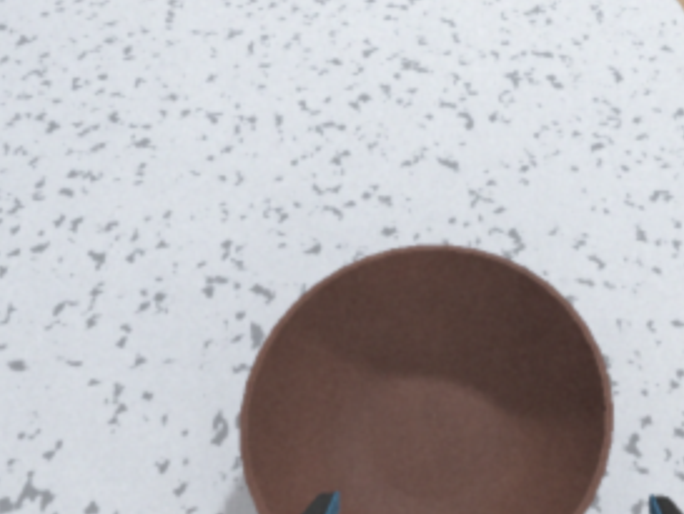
From the camera's point of view, how much farther is the point at (x=244, y=38) than the point at (x=314, y=409)? In m, please. Answer: about 0.170 metres
depth from camera for the bowl at (x=429, y=422)
In m, please. Answer: about 0.267 metres
Could you tell me how far apart the bowl at (x=429, y=422) and the point at (x=444, y=460) really are? In m, please. Answer: about 0.017 metres
